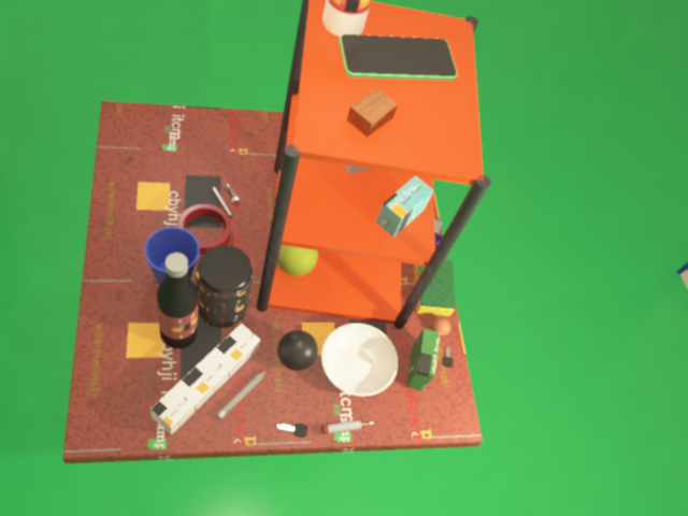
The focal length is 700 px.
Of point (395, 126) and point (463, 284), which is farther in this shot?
point (463, 284)

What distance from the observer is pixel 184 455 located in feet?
3.504

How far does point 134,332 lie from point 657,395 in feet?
6.105

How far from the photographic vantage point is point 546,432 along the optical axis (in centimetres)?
219.4

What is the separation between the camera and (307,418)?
3.698 ft

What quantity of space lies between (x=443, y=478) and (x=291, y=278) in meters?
1.090

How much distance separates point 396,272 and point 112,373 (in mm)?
520

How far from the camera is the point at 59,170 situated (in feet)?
7.705

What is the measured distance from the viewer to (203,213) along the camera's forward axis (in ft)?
4.202

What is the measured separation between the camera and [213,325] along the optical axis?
3.825 feet

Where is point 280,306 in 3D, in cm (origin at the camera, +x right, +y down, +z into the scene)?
(-11.1, 8.5, 121.1)

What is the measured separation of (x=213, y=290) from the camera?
1073 mm

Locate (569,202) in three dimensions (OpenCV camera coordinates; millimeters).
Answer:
(870, -214, 2706)

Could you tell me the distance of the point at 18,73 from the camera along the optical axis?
2.524 meters

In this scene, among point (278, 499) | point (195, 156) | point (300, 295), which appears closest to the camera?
point (300, 295)

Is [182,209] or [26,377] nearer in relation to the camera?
[182,209]

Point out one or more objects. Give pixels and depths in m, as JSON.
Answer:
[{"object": "cup", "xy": [169, 245], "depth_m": 1.194}, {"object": "jar", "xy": [224, 286], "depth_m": 1.070}, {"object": "bowl", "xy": [359, 359], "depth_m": 1.193}, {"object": "phone", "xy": [397, 57], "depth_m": 0.964}]

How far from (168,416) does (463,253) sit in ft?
5.303
